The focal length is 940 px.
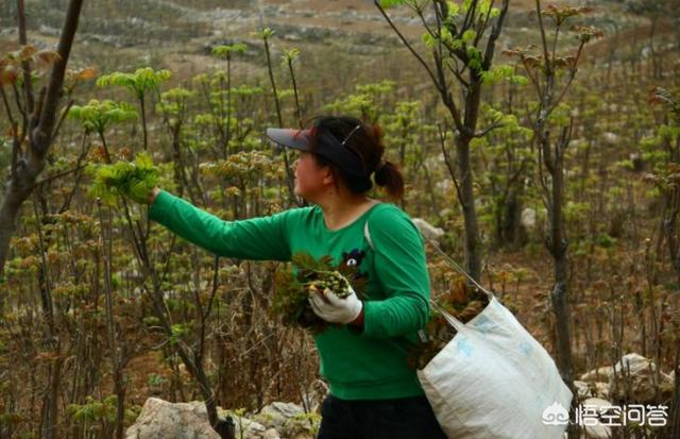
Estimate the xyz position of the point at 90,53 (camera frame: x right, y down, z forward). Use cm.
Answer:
(-721, -480, 2727)

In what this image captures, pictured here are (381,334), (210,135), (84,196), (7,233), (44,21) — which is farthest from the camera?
(44,21)

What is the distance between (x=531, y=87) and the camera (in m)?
20.2

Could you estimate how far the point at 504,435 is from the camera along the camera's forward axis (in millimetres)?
2457

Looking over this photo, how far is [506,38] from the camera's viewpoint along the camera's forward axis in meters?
31.6

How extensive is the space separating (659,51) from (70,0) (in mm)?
23110

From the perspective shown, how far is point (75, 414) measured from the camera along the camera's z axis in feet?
12.9

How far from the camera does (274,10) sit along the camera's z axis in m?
41.6

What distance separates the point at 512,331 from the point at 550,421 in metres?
0.26

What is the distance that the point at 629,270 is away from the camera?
8.70m

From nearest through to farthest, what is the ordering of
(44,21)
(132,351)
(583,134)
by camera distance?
(132,351)
(583,134)
(44,21)

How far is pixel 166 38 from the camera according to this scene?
32750 millimetres

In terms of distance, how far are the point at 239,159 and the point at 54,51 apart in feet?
8.86

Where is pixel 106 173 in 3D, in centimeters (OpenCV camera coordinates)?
(-65, -13, 264)

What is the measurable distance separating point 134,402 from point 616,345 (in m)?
3.27

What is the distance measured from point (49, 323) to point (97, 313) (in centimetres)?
83

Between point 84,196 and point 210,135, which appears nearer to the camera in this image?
point 84,196

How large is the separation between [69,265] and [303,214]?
291 centimetres

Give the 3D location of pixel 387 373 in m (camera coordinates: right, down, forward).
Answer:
(0.13, 0.41, 2.52)

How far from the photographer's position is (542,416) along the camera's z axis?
2500 mm

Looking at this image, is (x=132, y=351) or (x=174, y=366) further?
(x=174, y=366)

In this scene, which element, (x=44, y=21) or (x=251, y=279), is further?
(x=44, y=21)

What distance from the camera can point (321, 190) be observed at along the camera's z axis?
8.70ft
